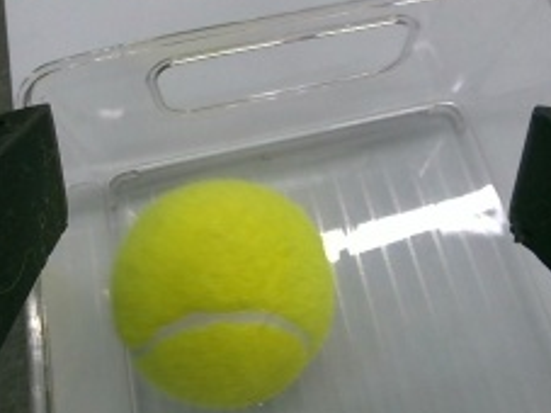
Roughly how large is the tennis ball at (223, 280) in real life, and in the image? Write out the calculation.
Actual span ≈ 6.5 cm
Edge pixels: (223, 180), (223, 406)
Apparent span = 406 − 180 = 226 px
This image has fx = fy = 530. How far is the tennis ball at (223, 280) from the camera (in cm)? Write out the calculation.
Depth = focal length × actual span / apparent span = 530 × 6.5 / 226 = 15.2 cm
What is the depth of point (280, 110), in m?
0.22
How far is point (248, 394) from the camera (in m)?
0.15
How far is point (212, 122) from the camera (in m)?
0.21
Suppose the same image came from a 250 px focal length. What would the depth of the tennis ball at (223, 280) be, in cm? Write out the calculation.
Depth = focal length × actual span / apparent span = 250 × 6.5 / 226 = 7.2 cm
